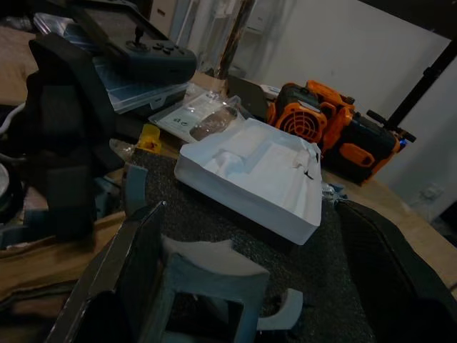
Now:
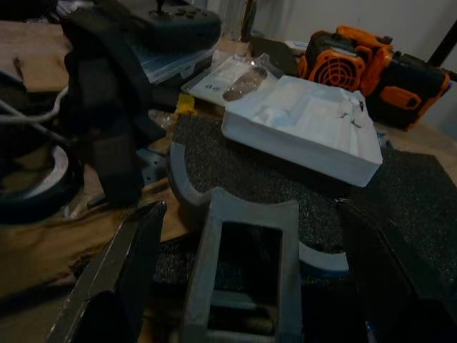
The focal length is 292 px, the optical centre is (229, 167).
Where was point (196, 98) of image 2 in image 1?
[162, 130]
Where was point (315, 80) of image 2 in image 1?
[281, 128]
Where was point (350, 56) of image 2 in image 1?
[314, 112]
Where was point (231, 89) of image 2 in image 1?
[199, 126]
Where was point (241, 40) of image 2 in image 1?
[219, 76]
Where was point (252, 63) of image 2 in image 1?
[224, 103]
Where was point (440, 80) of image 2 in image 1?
[392, 144]
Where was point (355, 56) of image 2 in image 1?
[319, 112]
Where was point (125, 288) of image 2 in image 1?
on the gripper
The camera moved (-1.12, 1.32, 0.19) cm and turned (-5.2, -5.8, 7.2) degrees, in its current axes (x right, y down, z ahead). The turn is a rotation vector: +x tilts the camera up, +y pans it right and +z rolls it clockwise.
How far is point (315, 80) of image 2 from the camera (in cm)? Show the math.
In image 1: (281, 128)
Lens distortion: small
Without the rotation = (281, 128) rotated by (5.2, 5.8, -7.2) degrees = (306, 91)
Parallax in y = 91 - 80 = 11 px
Pixels from centre = 91 - 167 = -76 px
Depth = (focal length * move down - pixels from centre * move ahead) / parallax = (292 * 1.32 - (-76) * 0.19) / 11 = (385.44 - (-14.44)) / 11 = 399.88 / 11 = 36.4 cm
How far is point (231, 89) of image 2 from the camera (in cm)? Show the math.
In image 1: (199, 126)
Lens distortion: small
Without the rotation = (199, 126) rotated by (5.2, 5.8, -7.2) degrees = (222, 101)
Parallax in y = 101 - 89 = 12 px
Pixels from centre = 101 - 167 = -66 px
Depth = (focal length * move down - pixels from centre * move ahead) / parallax = (292 * 1.32 - (-66) * 0.19) / 12 = (385.44 - (-12.54)) / 12 = 397.98 / 12 = 33.2 cm
